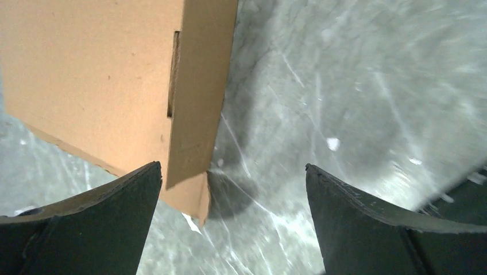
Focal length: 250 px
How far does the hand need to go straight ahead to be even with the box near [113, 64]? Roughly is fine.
Around 9 cm

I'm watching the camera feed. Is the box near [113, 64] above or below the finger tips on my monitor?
Above

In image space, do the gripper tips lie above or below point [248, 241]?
Above

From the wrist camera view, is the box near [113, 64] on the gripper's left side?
Yep

